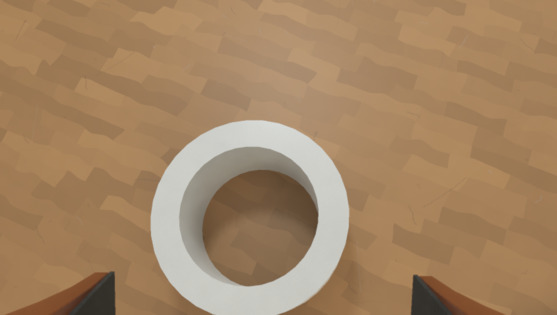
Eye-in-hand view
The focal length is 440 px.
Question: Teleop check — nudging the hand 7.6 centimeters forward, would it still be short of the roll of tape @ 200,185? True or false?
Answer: true

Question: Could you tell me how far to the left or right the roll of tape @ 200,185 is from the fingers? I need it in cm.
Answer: 3.9 centimeters to the left or so.

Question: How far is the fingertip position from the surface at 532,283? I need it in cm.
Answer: Close to 20.1 centimeters.

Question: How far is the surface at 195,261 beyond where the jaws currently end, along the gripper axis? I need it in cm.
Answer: Still 10.6 centimeters.

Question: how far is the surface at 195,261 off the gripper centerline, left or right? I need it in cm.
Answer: It's 3.8 centimeters to the left.

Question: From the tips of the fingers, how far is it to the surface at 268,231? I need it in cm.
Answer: roughly 15.2 centimeters

